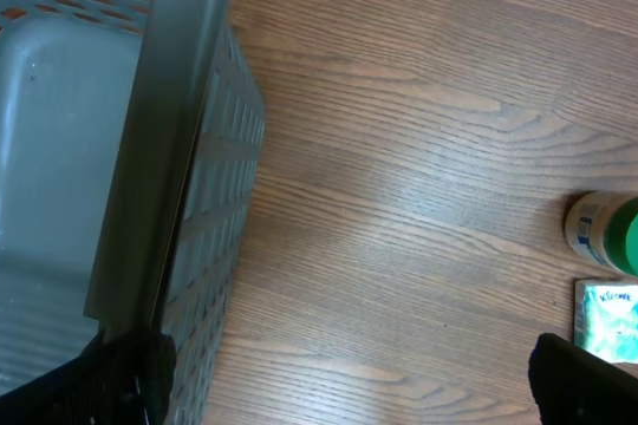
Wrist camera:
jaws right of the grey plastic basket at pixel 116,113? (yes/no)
yes
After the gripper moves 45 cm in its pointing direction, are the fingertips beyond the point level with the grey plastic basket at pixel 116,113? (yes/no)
yes
